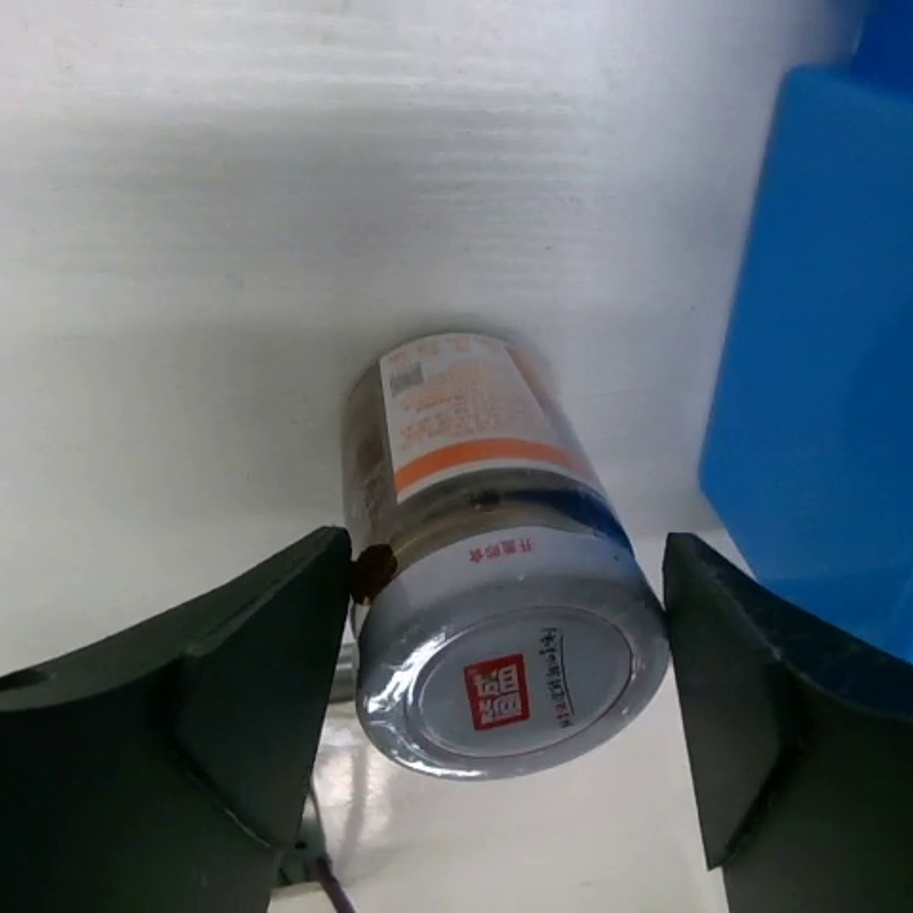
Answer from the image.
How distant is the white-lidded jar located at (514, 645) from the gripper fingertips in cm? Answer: 2.4 centimeters
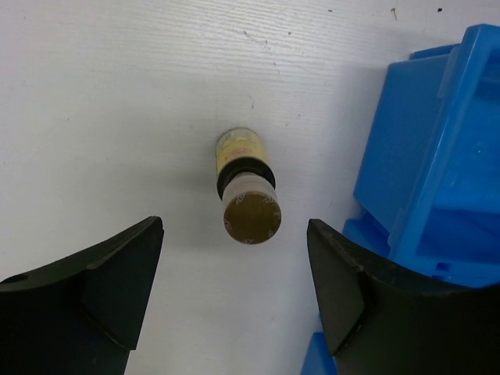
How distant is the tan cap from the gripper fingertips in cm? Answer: 1.2 centimeters
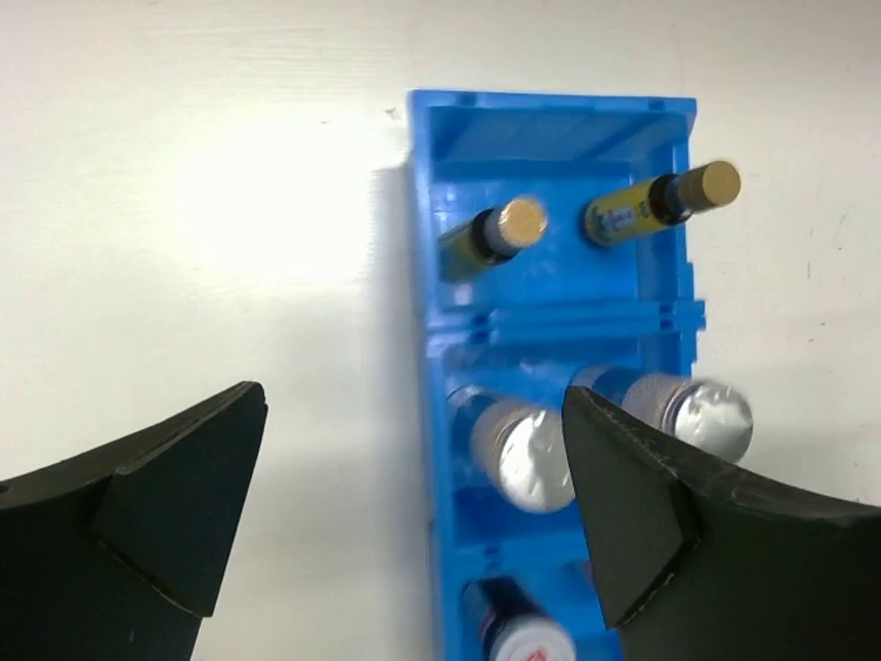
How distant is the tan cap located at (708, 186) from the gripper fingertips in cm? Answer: 27.4 centimeters
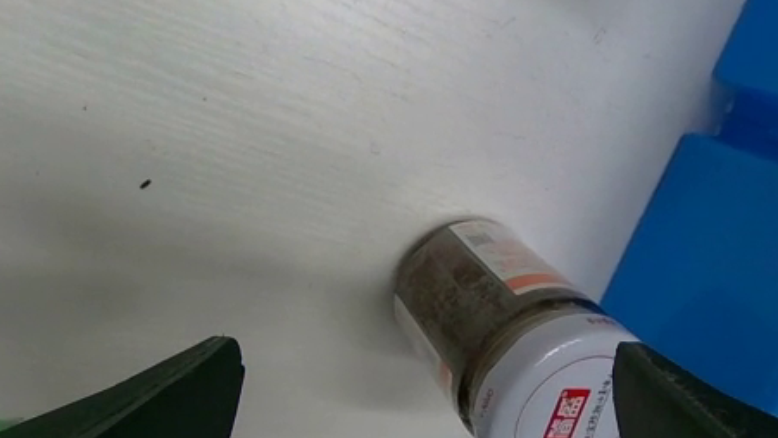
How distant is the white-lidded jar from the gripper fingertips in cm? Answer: 5.9 centimeters
